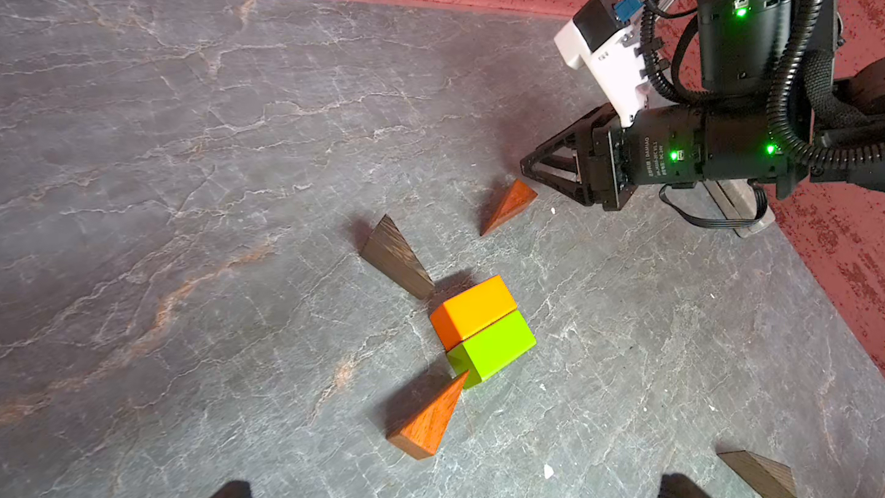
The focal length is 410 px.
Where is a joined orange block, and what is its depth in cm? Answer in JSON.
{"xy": [487, 303], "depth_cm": 31.9}
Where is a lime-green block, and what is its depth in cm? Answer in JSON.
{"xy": [503, 341], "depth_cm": 31.2}
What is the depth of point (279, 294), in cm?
28.5
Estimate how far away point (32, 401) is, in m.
0.21
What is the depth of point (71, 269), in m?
0.24
